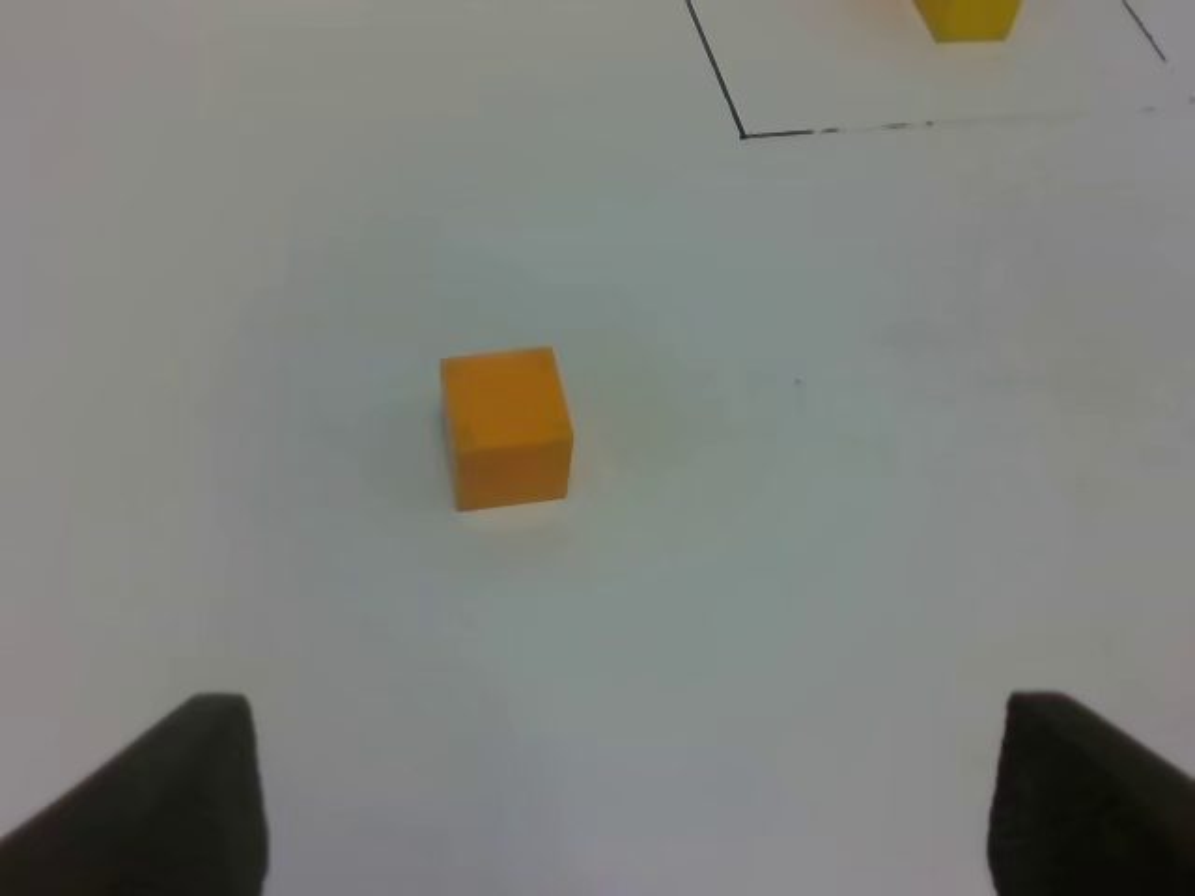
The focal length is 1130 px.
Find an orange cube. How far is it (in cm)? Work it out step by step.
Position in the image: (508, 428)
Opposite edges: (499, 353), (518, 505)
Span in the image = sqrt((518 - 499)^2 + (505 - 353)^2) = 153 px
True span ≈ 5.3 cm
Distance from the camera = focal length * true span / span in the image = 1130 * 5.3 / 153 = 39.1 cm
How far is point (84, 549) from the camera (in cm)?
37.3
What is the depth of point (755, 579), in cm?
38.6
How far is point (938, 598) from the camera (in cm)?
38.8
